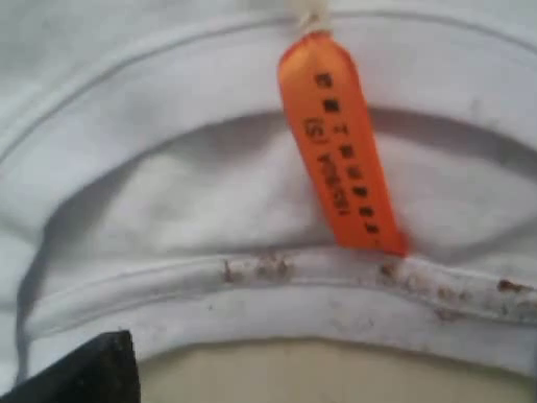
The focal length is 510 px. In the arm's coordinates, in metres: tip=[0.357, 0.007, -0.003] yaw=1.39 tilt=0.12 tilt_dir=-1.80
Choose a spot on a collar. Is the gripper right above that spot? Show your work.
Collar: at (313, 302)
Going straight down, the gripper lands at: (344, 333)
Offset right in the picture ≈ -0.009 m
Offset up in the picture ≈ 0.009 m
Picture right, in the arm's axes = (cos(yaw), sin(yaw)) = (cos(1.39), sin(1.39)) = (0.180, 0.984)
Picture up, in the arm's axes = (-sin(yaw), cos(yaw)) = (-0.984, 0.180)
Move = offset right * picture right + offset up * picture up = -0.009 * (0.180, 0.984) + 0.009 * (-0.984, 0.180) = (-0.010, -0.007) m
Target = tip + move = (0.357, 0.007) + (-0.010, -0.007) = (0.347, 0.000) m
Distance to move = sqrt((-0.010)^2 + (-0.007)^2) = 0.012 m
Lined up (within 0.02 m)? 0.012 < 0.02, so yes
